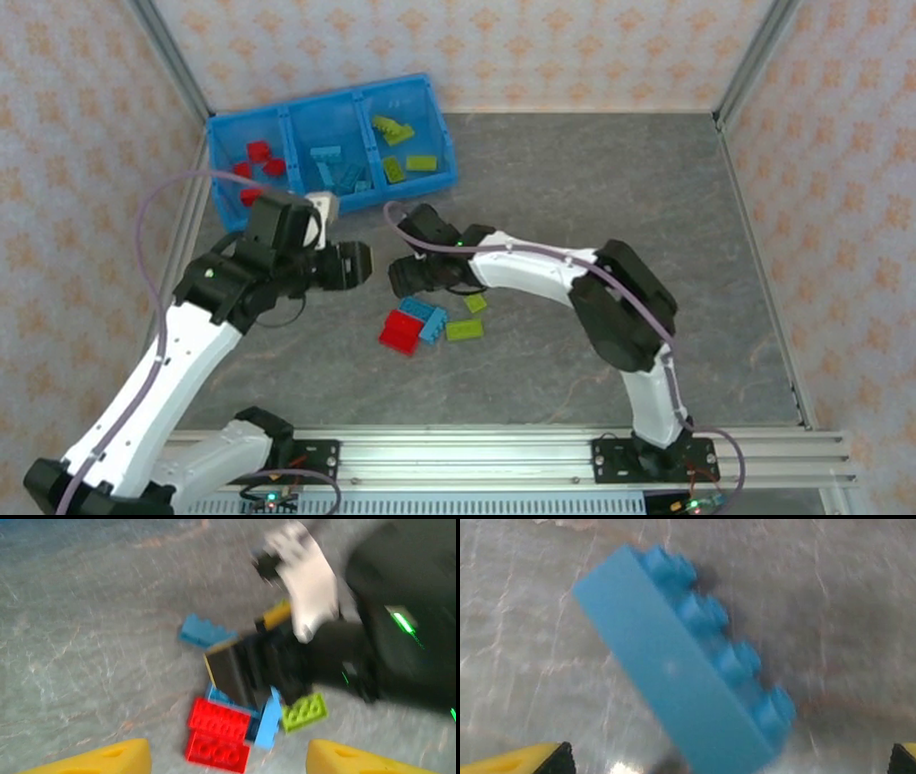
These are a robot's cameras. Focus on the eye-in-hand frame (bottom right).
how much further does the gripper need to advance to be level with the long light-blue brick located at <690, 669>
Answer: Estimated 1.9 centimeters.
